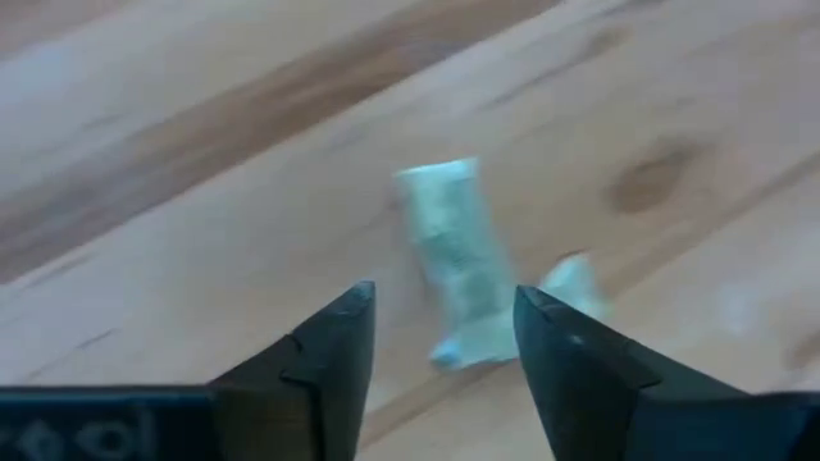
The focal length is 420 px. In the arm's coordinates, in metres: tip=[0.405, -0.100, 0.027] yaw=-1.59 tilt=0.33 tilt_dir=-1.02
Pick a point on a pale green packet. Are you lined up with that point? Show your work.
Pale green packet: at (465, 261)
Where the gripper would land: (422, 280)
Offset right in the image ≈ 0.014 m
Offset up in the image ≈ 0.005 m
Image right, in the arm's axes = (cos(yaw), sin(yaw)) = (cos(-1.59), sin(-1.59)) = (-0.019, -1.000)
Image up, in the arm's axes = (-sin(yaw), cos(yaw)) = (1.000, -0.019)
Move = offset right × image right + offset up × image up = 0.014 × (-0.019, -1.000) + 0.005 × (1.000, -0.019) = (0.005, -0.014) m
New position = tip + move = (0.405, -0.100) + (0.005, -0.014) = (0.410, -0.114) m
Distance to move = √(0.005² + (-0.014)²) = 0.015 m
Lined up (within 0.02 m)? 0.015 < 0.02, so yes
